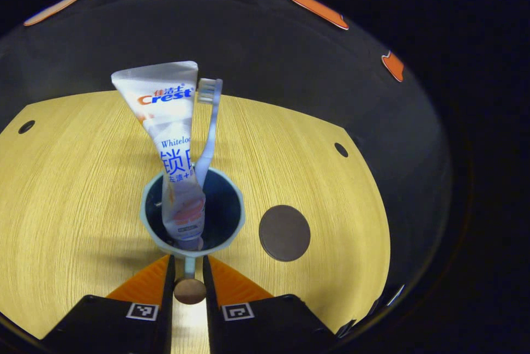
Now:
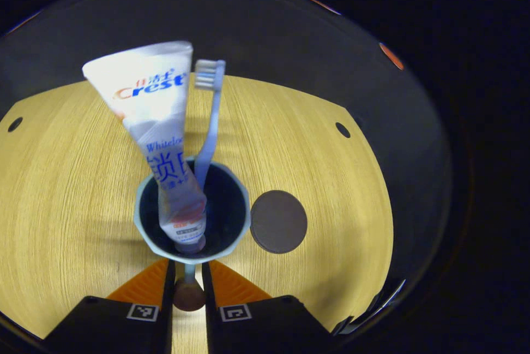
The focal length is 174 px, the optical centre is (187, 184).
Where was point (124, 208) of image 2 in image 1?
[139, 220]
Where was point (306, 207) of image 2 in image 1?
[309, 221]
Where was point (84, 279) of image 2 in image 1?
[94, 286]
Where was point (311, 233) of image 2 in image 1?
[313, 244]
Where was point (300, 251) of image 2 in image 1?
[304, 259]
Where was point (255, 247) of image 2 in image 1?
[264, 255]
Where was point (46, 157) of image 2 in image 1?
[60, 163]
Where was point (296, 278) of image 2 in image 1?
[300, 285]
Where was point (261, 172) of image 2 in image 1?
[269, 189]
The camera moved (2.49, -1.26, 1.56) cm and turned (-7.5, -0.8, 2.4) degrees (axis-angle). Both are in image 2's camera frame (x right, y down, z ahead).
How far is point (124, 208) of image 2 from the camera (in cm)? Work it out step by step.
In image 1: (139, 220)
Lens distortion: too large to triangulate
Depth by eye ≈ 21.9 cm
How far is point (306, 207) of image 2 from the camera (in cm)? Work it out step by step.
In image 1: (309, 221)
Lens distortion: too large to triangulate
Depth by eye ≈ 23.0 cm
